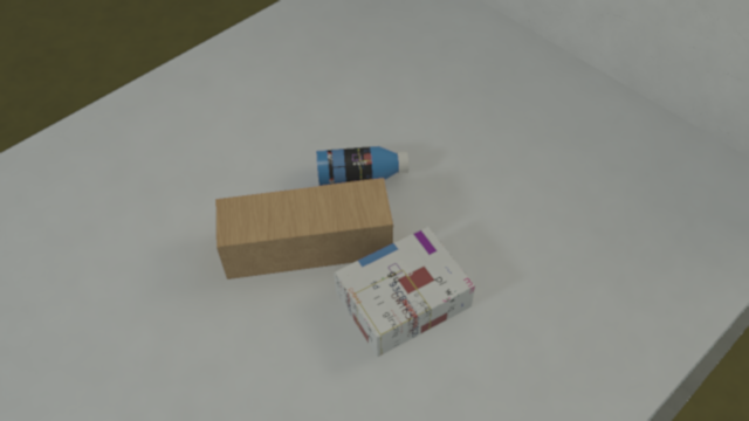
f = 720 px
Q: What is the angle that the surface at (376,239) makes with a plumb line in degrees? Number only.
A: 0
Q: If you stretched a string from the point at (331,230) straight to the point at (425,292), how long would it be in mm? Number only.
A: 134
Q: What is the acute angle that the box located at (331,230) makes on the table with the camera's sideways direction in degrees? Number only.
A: 8
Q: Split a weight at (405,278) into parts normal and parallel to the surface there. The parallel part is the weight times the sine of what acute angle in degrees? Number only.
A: 0
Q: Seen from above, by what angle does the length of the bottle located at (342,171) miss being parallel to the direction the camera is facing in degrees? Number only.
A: 86
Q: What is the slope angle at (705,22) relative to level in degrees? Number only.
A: 90
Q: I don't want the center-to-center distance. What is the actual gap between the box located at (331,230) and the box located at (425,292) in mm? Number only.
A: 9
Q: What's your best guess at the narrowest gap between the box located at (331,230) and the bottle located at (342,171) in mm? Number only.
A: 40
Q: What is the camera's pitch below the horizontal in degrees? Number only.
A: 52
